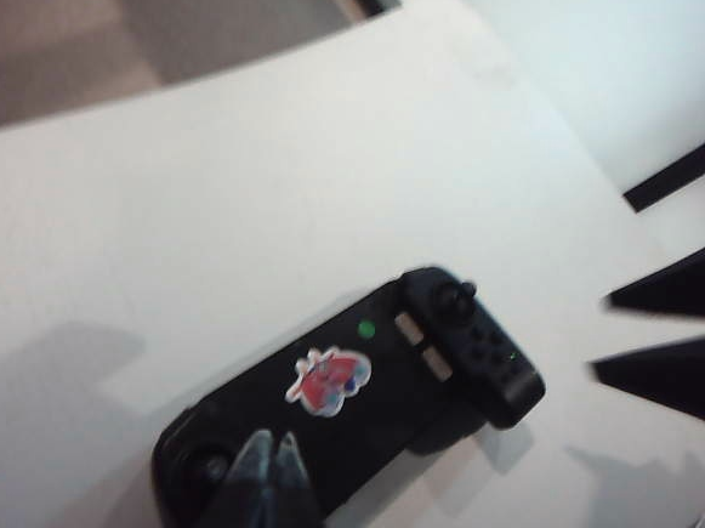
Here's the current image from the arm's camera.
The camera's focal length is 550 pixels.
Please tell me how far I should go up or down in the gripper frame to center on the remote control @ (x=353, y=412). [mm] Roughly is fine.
down: 142

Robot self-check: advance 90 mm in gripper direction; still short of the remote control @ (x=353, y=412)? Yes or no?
Yes.

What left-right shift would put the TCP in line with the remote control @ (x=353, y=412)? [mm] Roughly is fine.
right: 22

